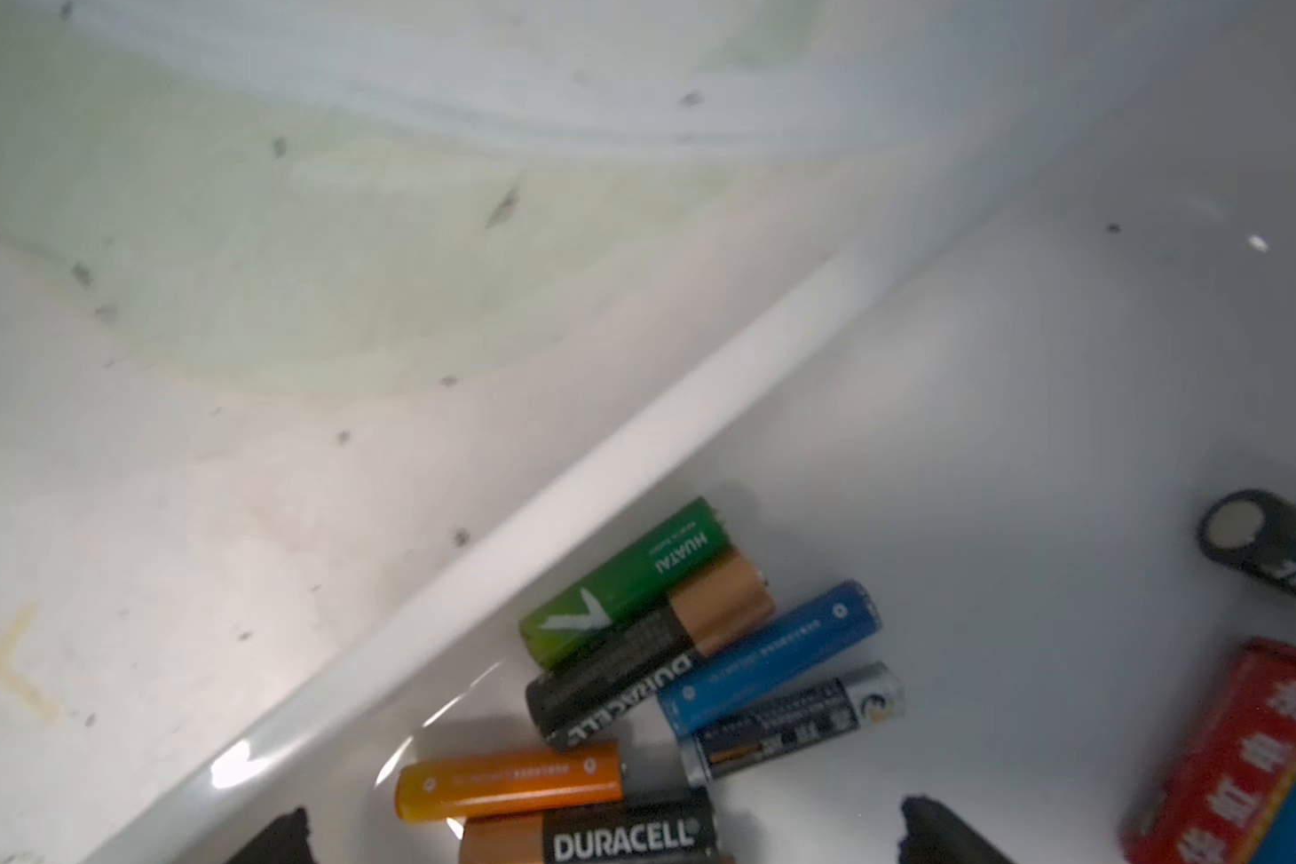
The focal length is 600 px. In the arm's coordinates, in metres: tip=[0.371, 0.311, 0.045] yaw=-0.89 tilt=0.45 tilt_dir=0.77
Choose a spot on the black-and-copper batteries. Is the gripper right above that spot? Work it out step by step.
Black-and-copper batteries: at (604, 837)
Where the gripper would land: (593, 763)
Error right in the picture: about 0.003 m
Error up in the picture: about -0.013 m
Picture right, in the arm's axes = (cos(yaw), sin(yaw)) = (cos(-0.89), sin(-0.89)) = (0.629, -0.777)
Picture up, in the arm's axes = (-sin(yaw), cos(yaw)) = (0.777, 0.629)
Move = error right * picture right + error up * picture up = 0.003 * (0.629, -0.777) + (-0.013) * (0.777, 0.629) = (-0.008, -0.011) m
Goal = tip + move = (0.371, 0.311) + (-0.008, -0.011) = (0.363, 0.300) m
Distance to move = sqrt((-0.008)^2 + (-0.011)^2) = 0.014 m
Lined up (within 0.02 m)? 0.014 < 0.02, so yes
